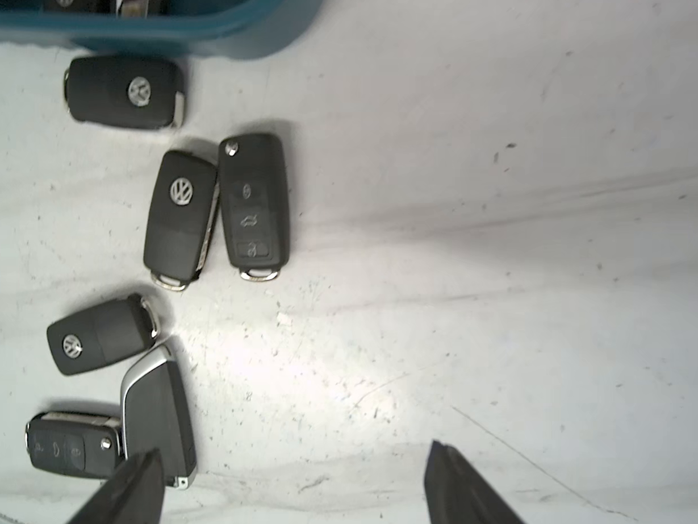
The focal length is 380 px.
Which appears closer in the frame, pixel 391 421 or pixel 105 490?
pixel 105 490

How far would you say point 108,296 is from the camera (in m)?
0.210

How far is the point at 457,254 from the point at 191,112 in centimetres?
15.5

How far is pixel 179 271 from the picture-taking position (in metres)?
0.191

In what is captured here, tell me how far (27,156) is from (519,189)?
272 mm

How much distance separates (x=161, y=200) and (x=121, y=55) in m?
0.071

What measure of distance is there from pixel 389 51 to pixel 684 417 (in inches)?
8.29

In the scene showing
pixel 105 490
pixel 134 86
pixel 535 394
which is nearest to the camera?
pixel 105 490

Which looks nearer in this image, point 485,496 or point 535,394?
point 485,496

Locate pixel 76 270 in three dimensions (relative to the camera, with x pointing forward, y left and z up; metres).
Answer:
(0.209, 0.164, -0.005)

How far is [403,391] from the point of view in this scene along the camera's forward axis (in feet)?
0.681

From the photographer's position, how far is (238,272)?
8.05 inches

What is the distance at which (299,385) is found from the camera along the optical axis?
0.689 ft

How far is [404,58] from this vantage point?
187 millimetres

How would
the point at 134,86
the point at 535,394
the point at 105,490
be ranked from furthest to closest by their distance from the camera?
the point at 535,394 > the point at 134,86 > the point at 105,490

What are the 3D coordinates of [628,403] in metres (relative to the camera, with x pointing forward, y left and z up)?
(0.203, -0.130, -0.062)

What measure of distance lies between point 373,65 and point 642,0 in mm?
114

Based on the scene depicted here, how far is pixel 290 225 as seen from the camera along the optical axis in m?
0.200

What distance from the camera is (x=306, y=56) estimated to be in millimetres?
189

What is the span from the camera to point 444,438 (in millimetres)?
210

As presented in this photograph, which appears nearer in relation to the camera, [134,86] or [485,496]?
[485,496]

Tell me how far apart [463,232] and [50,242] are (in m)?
0.236

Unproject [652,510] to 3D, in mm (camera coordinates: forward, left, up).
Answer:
(208, -143, -111)
